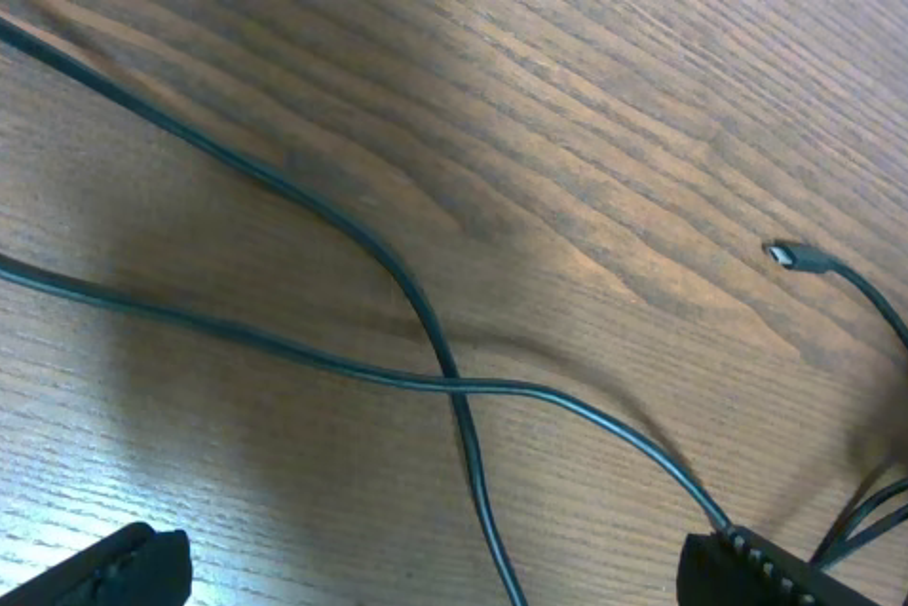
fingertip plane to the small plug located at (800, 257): 17.9 centimeters
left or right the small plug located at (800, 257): right
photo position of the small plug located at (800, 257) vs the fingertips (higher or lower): higher
